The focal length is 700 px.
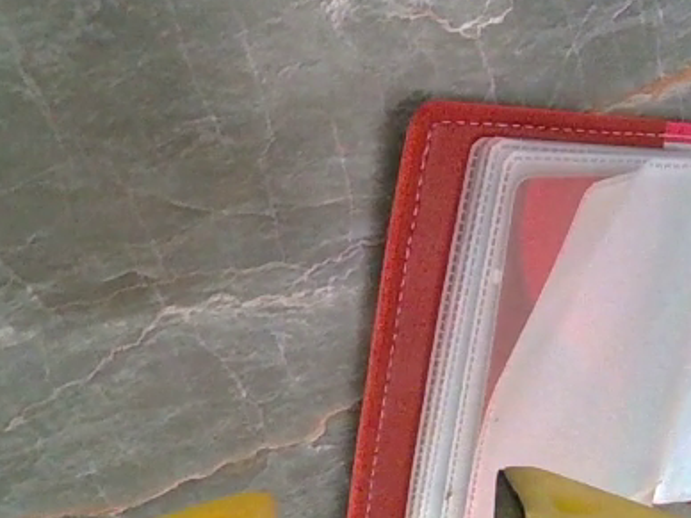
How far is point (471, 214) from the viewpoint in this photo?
13.1 centimetres

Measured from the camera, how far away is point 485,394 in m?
0.146

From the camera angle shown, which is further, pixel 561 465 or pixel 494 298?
pixel 561 465

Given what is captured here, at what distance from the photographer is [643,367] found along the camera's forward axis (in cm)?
16.1

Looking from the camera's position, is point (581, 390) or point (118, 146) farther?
point (581, 390)

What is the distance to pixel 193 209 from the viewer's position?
12.4 cm

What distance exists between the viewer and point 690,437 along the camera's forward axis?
175 mm

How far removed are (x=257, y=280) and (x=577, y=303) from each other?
0.068 meters

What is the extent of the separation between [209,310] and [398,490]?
59 millimetres

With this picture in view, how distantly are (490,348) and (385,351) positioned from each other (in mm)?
21

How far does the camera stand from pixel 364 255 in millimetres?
137

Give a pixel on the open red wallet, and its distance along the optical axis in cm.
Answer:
(403, 353), 14.2 cm

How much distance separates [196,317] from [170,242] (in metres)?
0.016

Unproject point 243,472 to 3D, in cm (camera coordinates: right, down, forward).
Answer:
(-2.1, 4.4, 14.7)

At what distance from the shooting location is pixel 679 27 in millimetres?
140

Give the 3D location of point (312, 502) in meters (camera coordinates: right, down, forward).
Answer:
(-0.007, 0.054, 0.156)

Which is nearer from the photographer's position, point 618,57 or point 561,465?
point 618,57

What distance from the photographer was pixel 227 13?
114 millimetres
